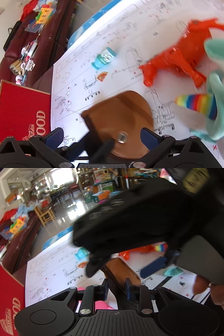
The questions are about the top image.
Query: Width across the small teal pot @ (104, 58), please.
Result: That'd be about 0.033 m.
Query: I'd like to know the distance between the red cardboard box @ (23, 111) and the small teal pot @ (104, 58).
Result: Around 0.328 m, point to point.
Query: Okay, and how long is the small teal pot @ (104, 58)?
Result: Roughly 0.064 m.
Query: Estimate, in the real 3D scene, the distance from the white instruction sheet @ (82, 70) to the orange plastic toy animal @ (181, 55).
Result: About 0.295 m.
